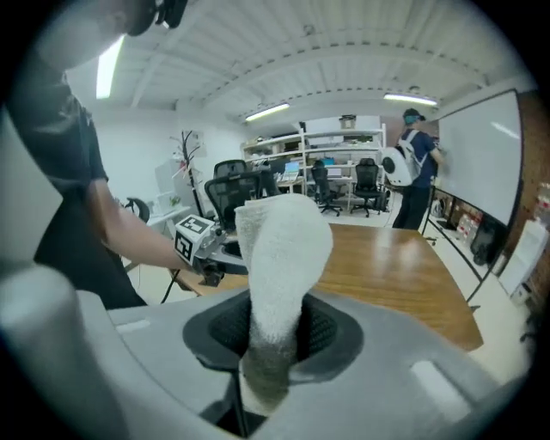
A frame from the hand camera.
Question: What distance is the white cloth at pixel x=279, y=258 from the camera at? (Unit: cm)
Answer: 6.9 centimetres

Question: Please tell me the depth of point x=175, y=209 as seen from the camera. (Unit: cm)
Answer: 142.9 centimetres

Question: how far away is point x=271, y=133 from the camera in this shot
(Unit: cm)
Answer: 426.5 centimetres

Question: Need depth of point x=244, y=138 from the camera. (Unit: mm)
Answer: 3689 millimetres

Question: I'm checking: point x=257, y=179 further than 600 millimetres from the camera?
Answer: Yes

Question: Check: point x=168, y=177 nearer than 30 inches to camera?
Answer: No

